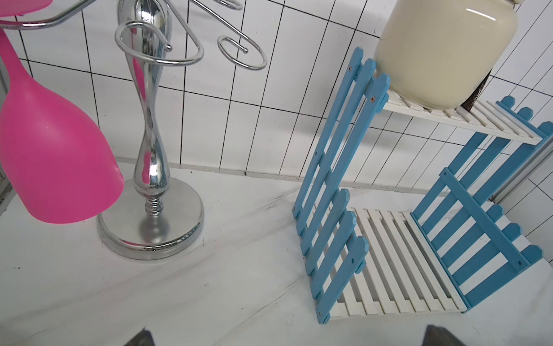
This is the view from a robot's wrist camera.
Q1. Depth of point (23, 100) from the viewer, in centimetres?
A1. Roughly 21.1 cm.

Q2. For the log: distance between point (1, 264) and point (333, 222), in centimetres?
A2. Close to 40.4 cm.

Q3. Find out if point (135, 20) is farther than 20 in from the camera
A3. No

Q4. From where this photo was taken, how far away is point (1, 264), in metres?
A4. It's 0.322 m away.

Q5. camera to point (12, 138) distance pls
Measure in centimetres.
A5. Depth: 21.5 cm.

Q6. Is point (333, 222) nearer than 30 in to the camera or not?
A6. Yes

